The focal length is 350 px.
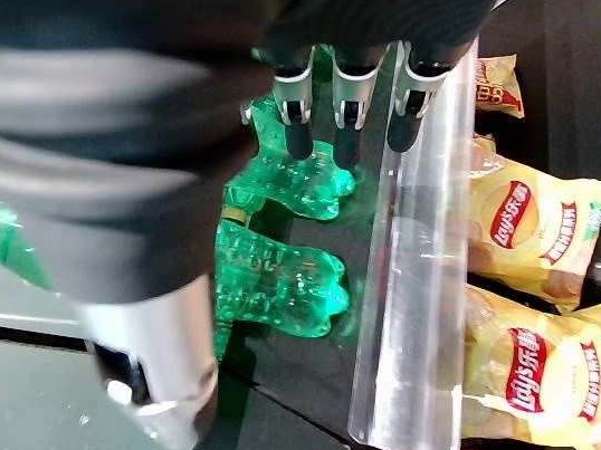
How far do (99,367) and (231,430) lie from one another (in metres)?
0.310

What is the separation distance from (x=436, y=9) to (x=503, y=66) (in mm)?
691

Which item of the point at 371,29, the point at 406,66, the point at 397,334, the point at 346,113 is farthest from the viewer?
the point at 397,334

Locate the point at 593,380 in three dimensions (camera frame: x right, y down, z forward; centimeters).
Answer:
(31.4, 16.7, 37.6)

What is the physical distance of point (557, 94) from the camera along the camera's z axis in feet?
1.885

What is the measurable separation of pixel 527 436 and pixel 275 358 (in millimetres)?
299

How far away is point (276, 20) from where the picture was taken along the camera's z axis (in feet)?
0.213

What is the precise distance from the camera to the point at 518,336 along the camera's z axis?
388mm

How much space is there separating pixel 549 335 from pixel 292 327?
0.320 m

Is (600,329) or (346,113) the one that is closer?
(346,113)

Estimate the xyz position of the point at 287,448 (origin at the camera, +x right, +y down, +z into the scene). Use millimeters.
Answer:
(-10, 168, 259)

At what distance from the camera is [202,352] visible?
7.5cm

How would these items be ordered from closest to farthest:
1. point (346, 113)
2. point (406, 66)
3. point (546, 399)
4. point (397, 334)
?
point (406, 66) < point (346, 113) < point (397, 334) < point (546, 399)

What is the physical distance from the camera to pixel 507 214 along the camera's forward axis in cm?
45.5

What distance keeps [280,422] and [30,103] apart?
0.286 metres

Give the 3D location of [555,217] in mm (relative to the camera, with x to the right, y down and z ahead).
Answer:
(321, -9, 452)

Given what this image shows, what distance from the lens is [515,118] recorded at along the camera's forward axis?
0.619 metres

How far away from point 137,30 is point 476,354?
1.424ft

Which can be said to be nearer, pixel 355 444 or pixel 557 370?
pixel 355 444

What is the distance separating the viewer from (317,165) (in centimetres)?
27.7

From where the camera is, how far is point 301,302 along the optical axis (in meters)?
0.240

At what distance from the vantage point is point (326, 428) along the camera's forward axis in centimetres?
22.7

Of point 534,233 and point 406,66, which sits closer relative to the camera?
point 406,66
